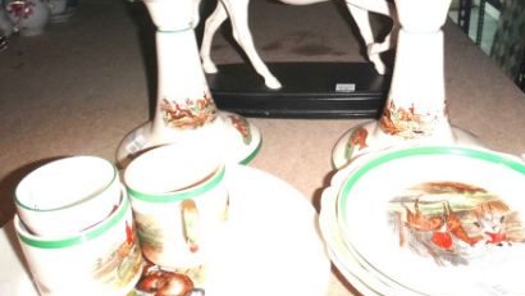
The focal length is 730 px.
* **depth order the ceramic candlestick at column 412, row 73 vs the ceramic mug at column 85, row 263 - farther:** The ceramic candlestick
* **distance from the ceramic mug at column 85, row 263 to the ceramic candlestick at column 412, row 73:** 28.7 centimeters
